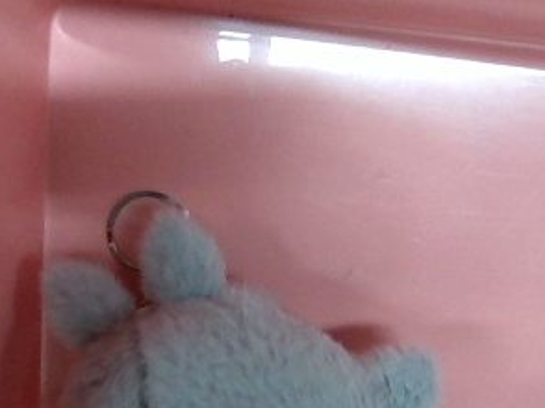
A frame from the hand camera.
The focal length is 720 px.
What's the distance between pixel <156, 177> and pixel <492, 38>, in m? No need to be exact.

0.10 m

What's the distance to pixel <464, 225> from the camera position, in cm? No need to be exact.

21 cm

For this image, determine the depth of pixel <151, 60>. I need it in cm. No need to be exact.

20 cm

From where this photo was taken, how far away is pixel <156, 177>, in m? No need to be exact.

0.20 m

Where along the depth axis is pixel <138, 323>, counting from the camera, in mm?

174 mm

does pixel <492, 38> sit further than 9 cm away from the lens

yes

